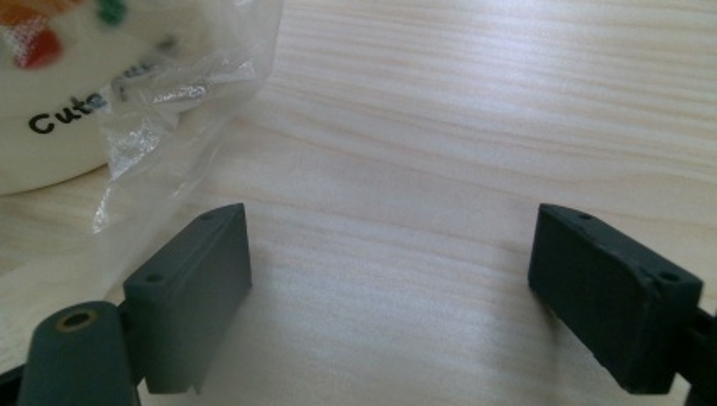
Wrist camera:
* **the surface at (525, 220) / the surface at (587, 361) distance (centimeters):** 4
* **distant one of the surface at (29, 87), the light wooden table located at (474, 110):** light wooden table located at (474, 110)
